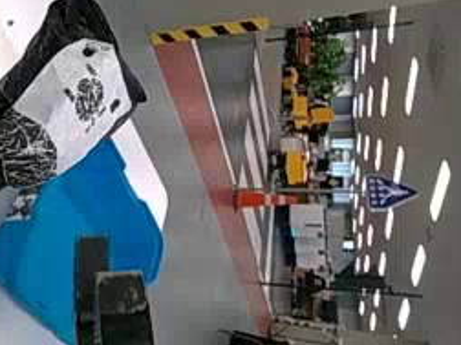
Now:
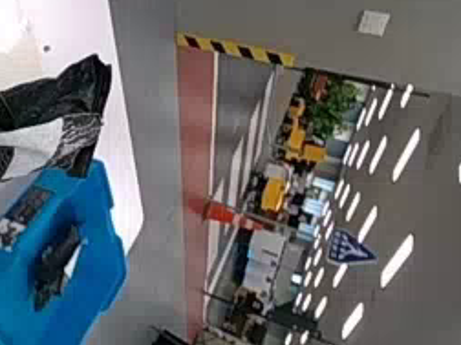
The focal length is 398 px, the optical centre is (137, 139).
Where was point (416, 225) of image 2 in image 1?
[446, 150]
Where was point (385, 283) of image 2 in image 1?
[436, 216]
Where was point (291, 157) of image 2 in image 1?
[302, 126]
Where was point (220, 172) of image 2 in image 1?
[237, 158]
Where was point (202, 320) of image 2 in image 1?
[269, 312]
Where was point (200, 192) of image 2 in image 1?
[224, 184]
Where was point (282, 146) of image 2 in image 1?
[289, 118]
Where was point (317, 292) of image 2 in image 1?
[373, 250]
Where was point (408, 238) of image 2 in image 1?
[443, 164]
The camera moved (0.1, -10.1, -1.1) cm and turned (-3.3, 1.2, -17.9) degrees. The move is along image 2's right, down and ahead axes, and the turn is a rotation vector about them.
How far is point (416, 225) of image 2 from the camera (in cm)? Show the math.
Match in image 1: (446, 150)
Lens distortion: small
Without the rotation = (446, 150) rotated by (3.3, -1.2, 17.9) degrees = (417, 219)
Disparity in y = 219 - 225 = -6 px, too small to triangulate
Depth by eye ≈ 517.6 cm
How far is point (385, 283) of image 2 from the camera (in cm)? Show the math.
Match in image 1: (436, 216)
Lens distortion: small
Without the rotation = (436, 216) rotated by (3.3, -1.2, 17.9) degrees = (386, 276)
Disparity in y = 276 - 283 = -7 px, too small to triangulate
Depth by eye ≈ 550.9 cm
